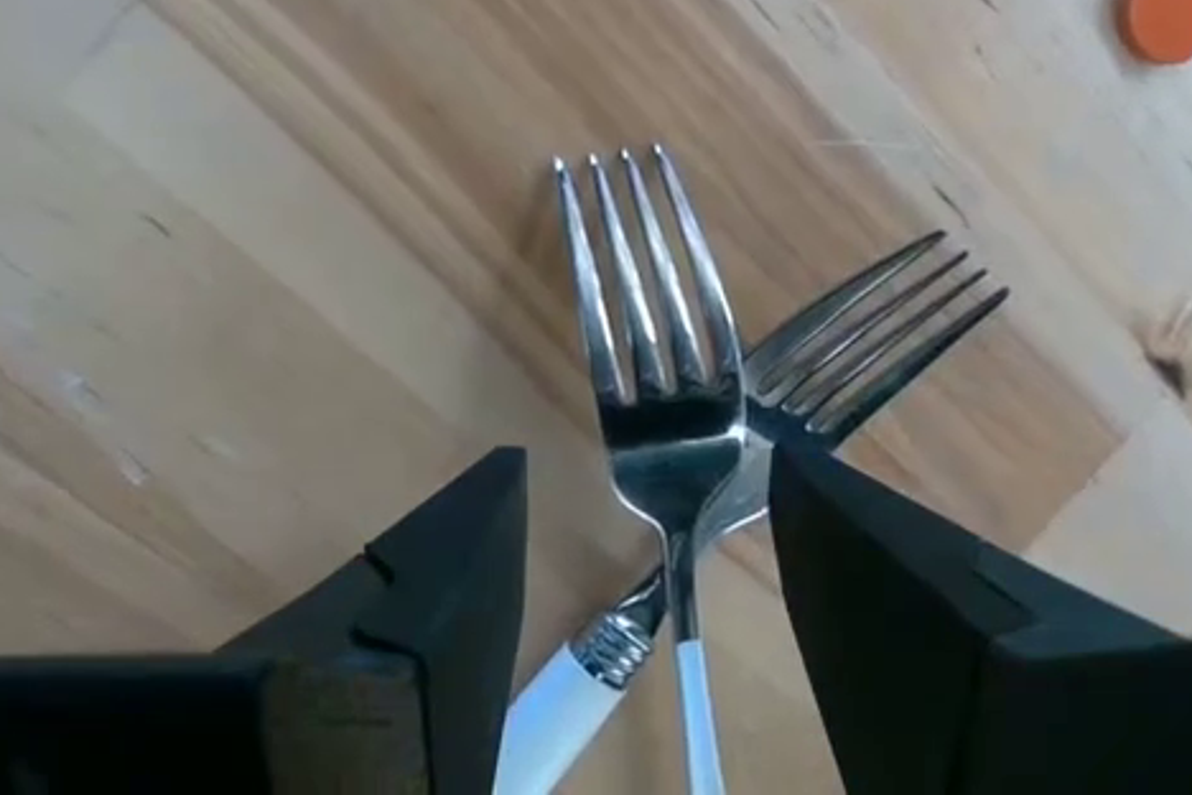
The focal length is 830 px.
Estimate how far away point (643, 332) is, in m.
0.125
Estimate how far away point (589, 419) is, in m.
0.132
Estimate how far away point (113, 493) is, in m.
0.121
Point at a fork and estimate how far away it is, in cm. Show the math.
Position in the image: (673, 421)
Edge pixels: (612, 480), (742, 453)
Size in pixels = √((742 − 612)² + (480 − 453)²) = 133 px
True size ≈ 2.0 cm
Depth = focal length × true size / size in pixels = 830 × 2.0 / 133 = 12.5 cm
